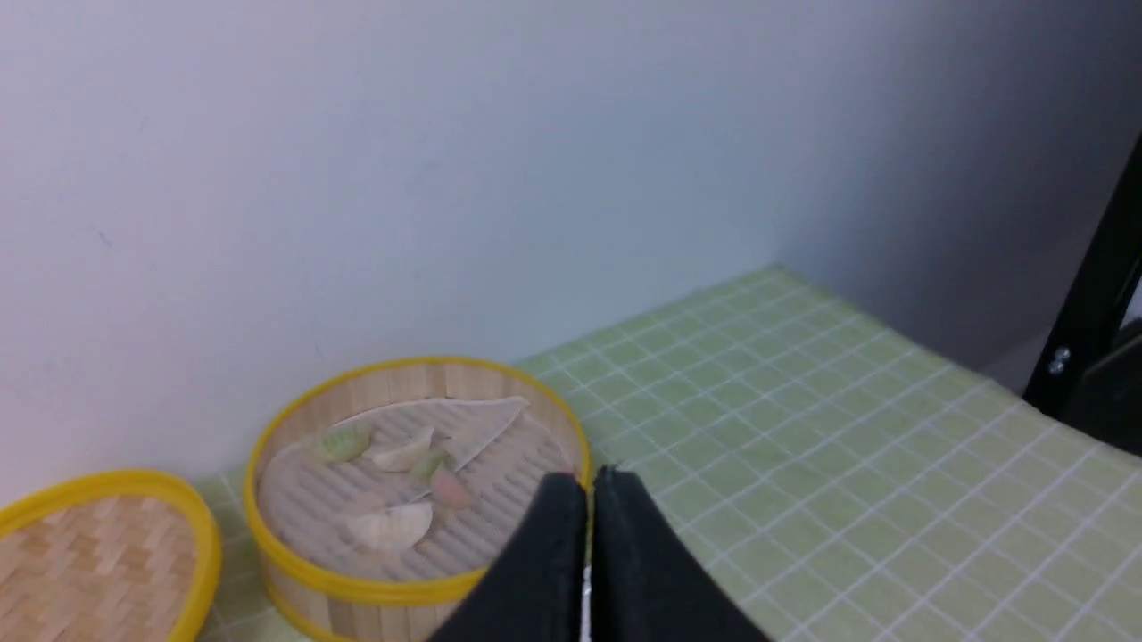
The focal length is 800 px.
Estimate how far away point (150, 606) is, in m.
0.505
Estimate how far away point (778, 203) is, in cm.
98.5
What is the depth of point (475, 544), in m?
0.590
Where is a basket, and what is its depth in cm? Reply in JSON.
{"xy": [339, 604], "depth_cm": 51.5}
